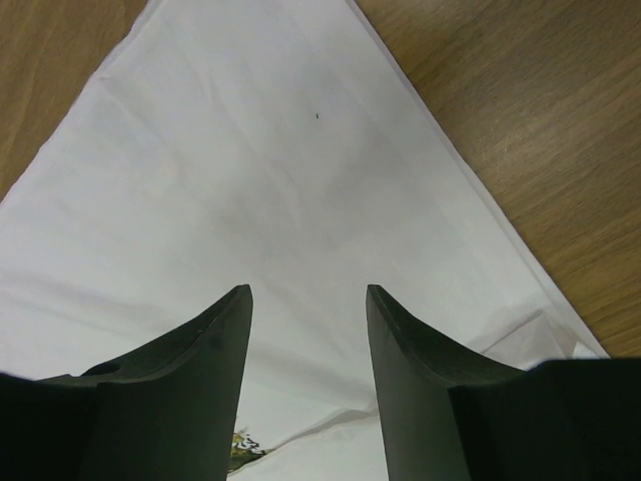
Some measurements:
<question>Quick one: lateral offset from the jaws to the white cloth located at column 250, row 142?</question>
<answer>left: 3.0 centimeters</answer>
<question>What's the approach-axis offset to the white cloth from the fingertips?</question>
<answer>8.7 centimeters</answer>
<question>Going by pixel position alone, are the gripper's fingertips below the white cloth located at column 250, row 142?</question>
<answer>yes</answer>
